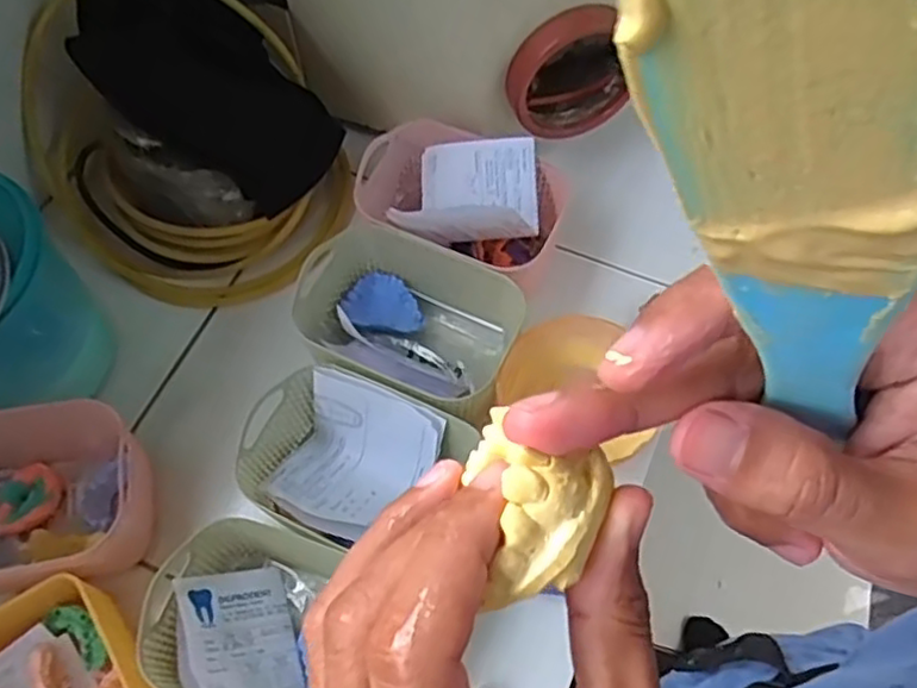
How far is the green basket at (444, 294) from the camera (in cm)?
62.4
